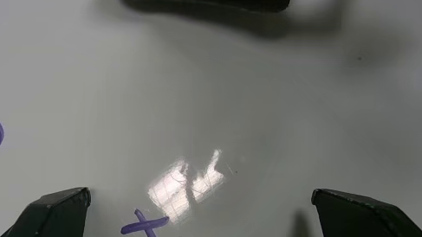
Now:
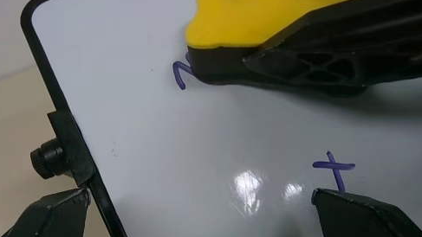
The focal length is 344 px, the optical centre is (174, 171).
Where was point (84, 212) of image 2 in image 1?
on the gripper
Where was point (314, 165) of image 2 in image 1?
[123, 231]
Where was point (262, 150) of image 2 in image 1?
hidden
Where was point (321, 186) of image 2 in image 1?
out of view
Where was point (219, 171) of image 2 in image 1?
out of view
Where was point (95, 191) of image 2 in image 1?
moved
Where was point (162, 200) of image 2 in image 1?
out of view
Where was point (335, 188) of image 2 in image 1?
out of view
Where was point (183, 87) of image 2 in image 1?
out of view
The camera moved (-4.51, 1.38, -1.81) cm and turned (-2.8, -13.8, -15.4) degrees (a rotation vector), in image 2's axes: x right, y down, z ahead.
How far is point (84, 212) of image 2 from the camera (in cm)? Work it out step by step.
In image 1: it moves with the camera, so can't triangulate
Depth ≈ 10.2 cm
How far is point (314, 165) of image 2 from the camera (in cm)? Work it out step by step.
In image 1: (123, 231)
Lens distortion: small
Without the rotation = (123, 231) rotated by (2.8, 13.8, 15.4) degrees = (194, 209)
Parallax in x = 194 - 314 = -120 px
Pixels from centre = 194 - 174 = 20 px
Depth = (focal length * move right - pixels from centre * move ahead) / parallax = (344 * (-4.51) - 20 * (-1.81)) / (-120) = (-1551.44 - (-36.2)) / (-120) = -1515.24 / (-120) = 12.6 cm
